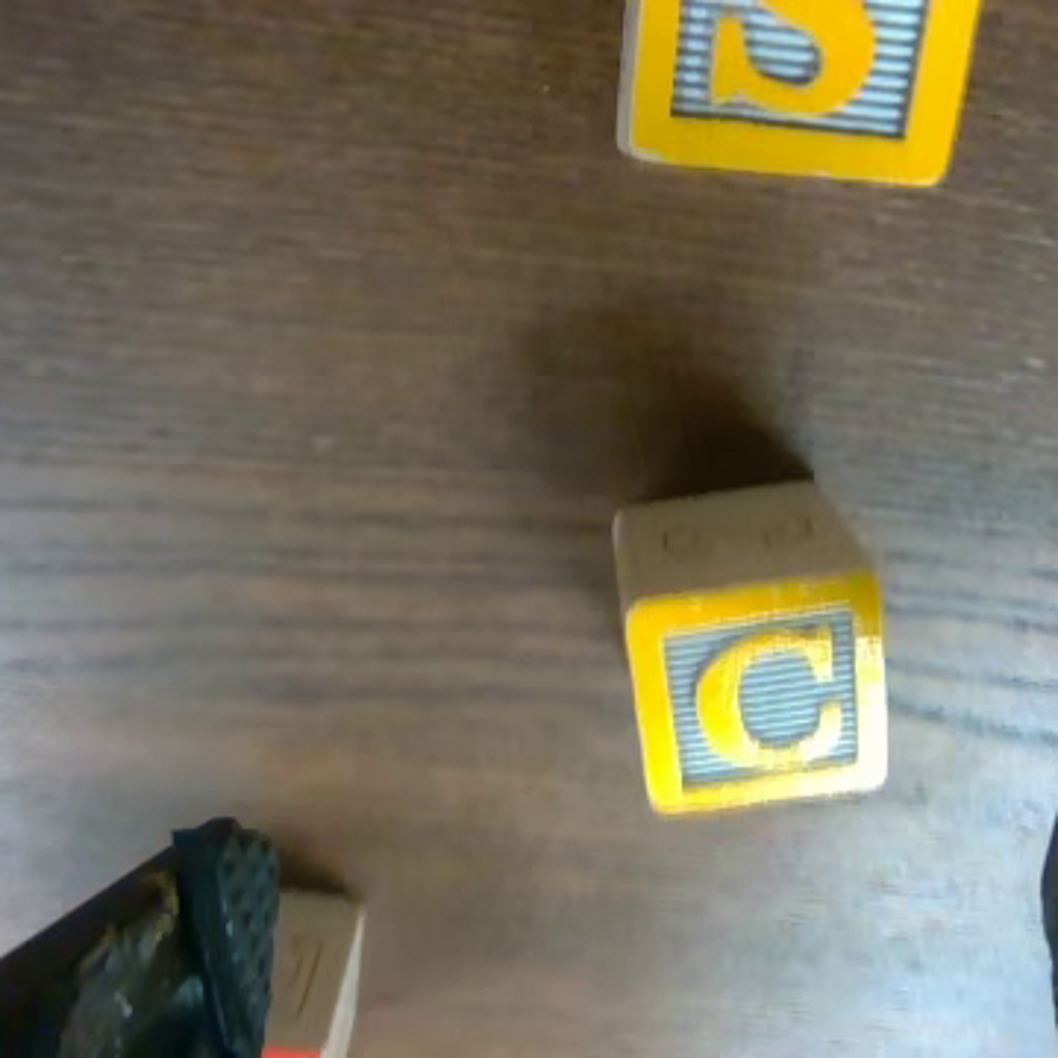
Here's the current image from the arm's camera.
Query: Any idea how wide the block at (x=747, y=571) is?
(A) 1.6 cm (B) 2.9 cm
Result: B
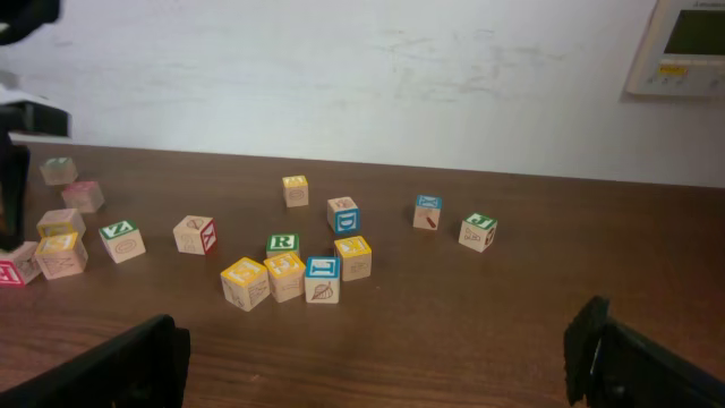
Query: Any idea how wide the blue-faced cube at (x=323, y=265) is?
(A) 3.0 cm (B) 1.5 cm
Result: A
